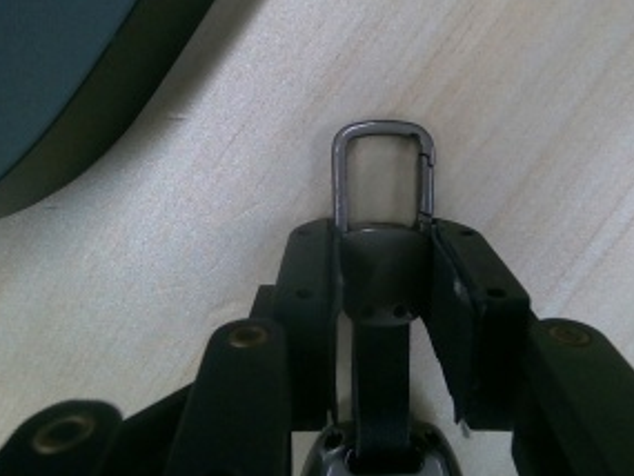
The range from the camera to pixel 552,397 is 62 mm.
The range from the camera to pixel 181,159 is 106 mm.
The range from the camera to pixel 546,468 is 66 mm.
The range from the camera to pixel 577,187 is 106 mm.
